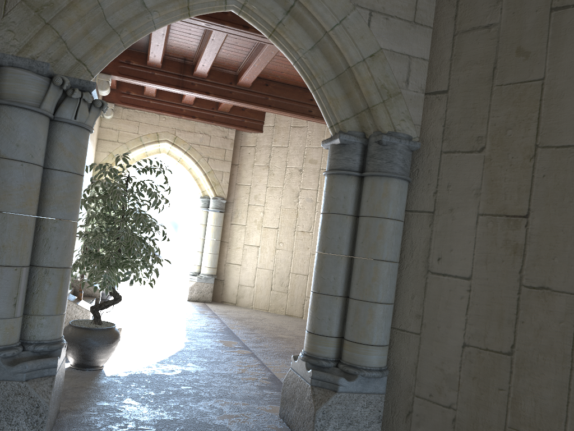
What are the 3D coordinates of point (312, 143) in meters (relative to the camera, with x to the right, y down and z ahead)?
(0.41, -1.52, 7.93)

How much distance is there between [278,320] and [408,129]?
16.0 ft

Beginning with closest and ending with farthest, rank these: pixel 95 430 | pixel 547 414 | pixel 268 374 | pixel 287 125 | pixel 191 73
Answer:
pixel 547 414, pixel 95 430, pixel 268 374, pixel 191 73, pixel 287 125

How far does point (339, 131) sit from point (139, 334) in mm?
3277

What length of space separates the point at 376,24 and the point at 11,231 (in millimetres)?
2107

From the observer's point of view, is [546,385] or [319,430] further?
[319,430]

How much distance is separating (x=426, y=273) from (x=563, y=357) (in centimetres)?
78

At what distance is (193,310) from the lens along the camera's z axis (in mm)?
7180

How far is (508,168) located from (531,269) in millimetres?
520

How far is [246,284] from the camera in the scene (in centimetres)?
828

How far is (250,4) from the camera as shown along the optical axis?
2.65 m

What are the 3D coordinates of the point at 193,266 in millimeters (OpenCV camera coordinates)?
(-1569, 464, 8349)

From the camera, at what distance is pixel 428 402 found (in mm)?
2672

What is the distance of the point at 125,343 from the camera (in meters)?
4.58

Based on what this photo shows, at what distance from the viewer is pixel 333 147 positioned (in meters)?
2.88

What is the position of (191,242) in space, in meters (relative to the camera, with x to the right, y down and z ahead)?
(-1.92, 0.08, 10.02)

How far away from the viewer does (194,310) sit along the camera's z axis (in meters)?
7.24

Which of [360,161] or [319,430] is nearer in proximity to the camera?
[319,430]

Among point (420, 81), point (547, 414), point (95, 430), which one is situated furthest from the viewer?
point (420, 81)

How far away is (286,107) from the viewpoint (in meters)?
6.94

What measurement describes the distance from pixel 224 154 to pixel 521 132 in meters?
6.30

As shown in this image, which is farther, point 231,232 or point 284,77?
point 231,232

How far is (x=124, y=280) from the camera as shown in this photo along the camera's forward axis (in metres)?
3.48
